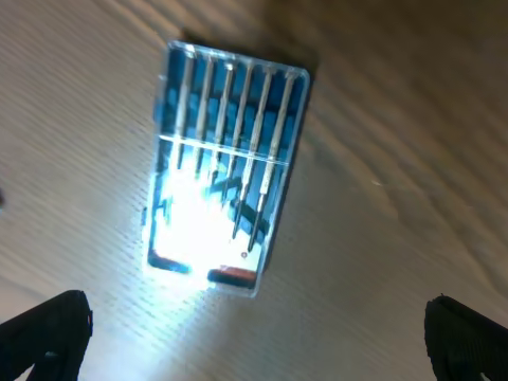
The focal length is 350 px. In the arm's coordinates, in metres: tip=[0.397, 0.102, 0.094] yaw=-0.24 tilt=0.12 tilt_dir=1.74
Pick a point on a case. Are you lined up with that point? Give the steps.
Case: at (224, 168)
Where the gripper would land: (266, 190)
Gap right in the image ~ -0.022 m
Gap up in the image ~ 0.011 m
Image right, in the arm's axes = (cos(yaw), sin(yaw)) = (cos(-0.24), sin(-0.24)) = (0.971, -0.238)
Image up, in the arm's axes = (-sin(yaw), cos(yaw)) = (0.238, 0.971)
Move = gap right * image right + gap up * image up = -0.022 * (0.971, -0.238) + 0.011 * (0.238, 0.971) = (-0.019, 0.016) m
Goal = tip + move = (0.397, 0.102) + (-0.019, 0.016) = (0.378, 0.118) m
Length of the move = sqrt((-0.019)**2 + 0.016**2) = 0.025 m
Lined up (within 0.02 m)? 0.025 >= 0.02, so no
